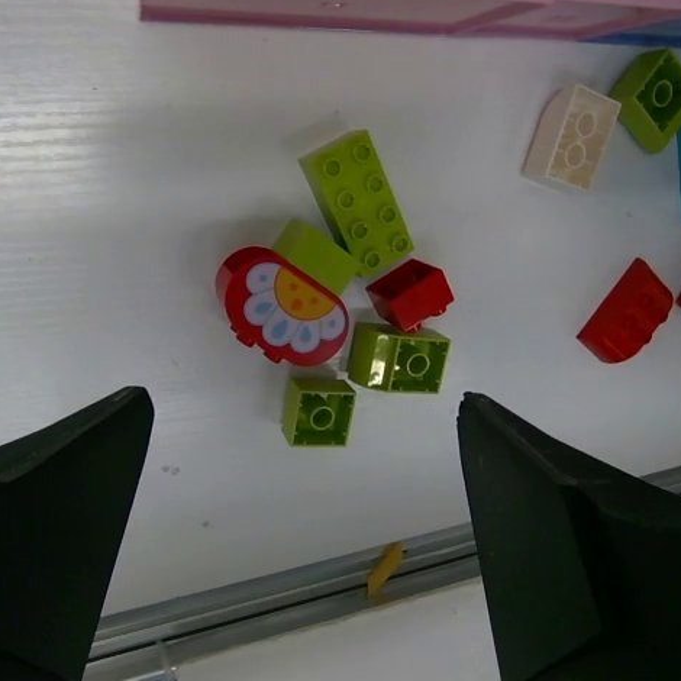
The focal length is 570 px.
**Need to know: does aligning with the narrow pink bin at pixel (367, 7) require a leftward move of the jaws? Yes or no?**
No.

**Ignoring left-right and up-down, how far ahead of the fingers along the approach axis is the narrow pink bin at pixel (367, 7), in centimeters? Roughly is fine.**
16 cm.

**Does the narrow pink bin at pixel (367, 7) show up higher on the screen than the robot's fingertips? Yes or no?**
Yes.

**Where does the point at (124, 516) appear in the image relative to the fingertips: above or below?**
Below.

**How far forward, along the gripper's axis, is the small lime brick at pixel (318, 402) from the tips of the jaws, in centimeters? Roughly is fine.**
8 cm.

